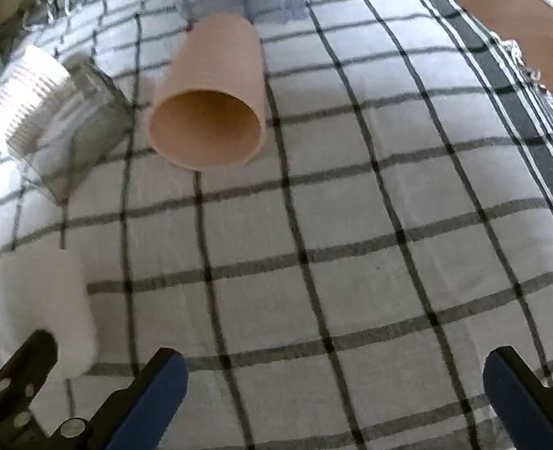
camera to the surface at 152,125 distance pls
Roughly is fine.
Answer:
0.21 metres.
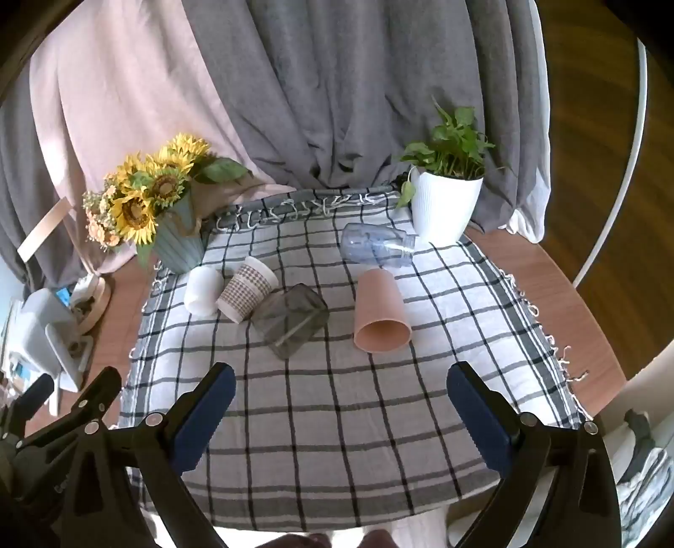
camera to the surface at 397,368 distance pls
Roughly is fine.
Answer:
0.33 metres.
